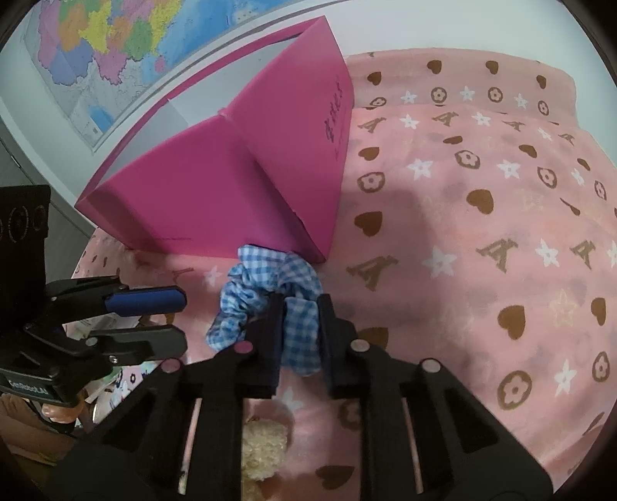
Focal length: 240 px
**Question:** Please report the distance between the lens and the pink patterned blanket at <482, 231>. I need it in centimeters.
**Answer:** Approximately 10.9 cm

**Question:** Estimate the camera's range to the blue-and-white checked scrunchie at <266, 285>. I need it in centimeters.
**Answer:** Approximately 12.8 cm

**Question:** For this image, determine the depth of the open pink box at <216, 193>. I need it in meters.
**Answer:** Approximately 0.102 m

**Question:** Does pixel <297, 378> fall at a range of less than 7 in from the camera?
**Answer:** Yep

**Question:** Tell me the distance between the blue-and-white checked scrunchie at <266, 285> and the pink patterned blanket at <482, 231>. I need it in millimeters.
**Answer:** Approximately 130 mm

